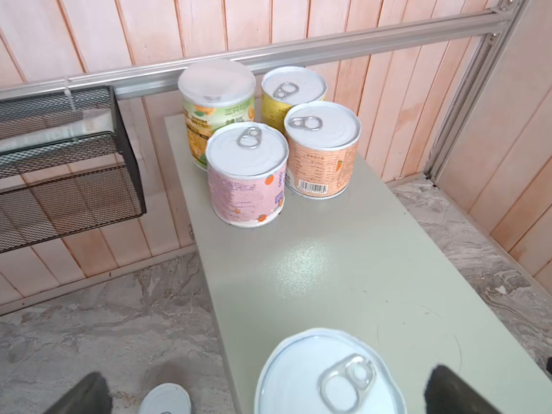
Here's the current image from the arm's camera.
**Report the depth value at the surface at (x=93, y=47). (Unit: cm) Digits only.**
43

**does the camera sit more than 30 centimetres from the yellow-green can at (x=332, y=403)
Yes or no?**
no

**If I'm looking through this camera, how far away is the surface at (x=50, y=90)? (Unit: cm) Digits only.**
40

**How far back from the lens is the surface at (x=53, y=363)? (Unit: cm) Digits only.**
56

**I'm checking: the surface at (x=165, y=246) further than 42 centimetres from the camera? Yes or no?**
yes

**From where this photo was taken, how far away is the surface at (x=172, y=354)? (Unit: cm) Digits only.**
57

**Farther one, the surface at (x=468, y=156) or the surface at (x=200, y=81)?**
surface at (x=468, y=156)

